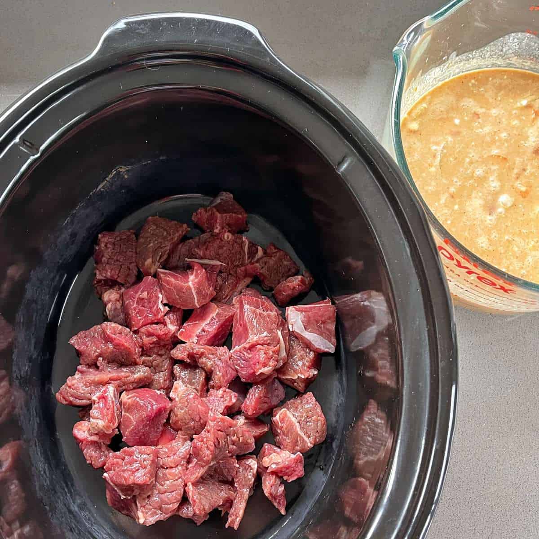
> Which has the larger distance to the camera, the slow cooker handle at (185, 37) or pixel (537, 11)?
pixel (537, 11)
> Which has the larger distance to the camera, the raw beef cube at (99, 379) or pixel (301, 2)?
pixel (301, 2)
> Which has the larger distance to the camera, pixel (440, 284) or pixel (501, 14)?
pixel (501, 14)
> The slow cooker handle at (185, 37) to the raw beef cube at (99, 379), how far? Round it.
about 22 centimeters
